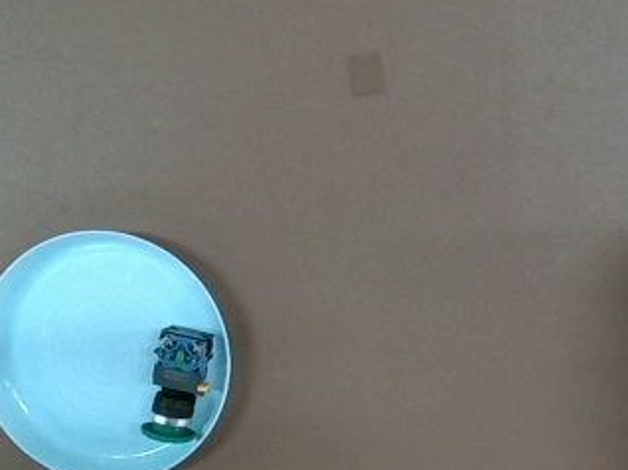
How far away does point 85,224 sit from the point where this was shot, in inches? Approx. 22.4 inches
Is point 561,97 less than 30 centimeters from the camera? No
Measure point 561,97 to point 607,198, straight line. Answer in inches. Approx. 3.0 inches
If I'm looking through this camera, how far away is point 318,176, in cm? Approx. 54.7 centimeters
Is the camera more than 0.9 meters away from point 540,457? No
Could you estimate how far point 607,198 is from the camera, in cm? Approx. 52.4 centimeters
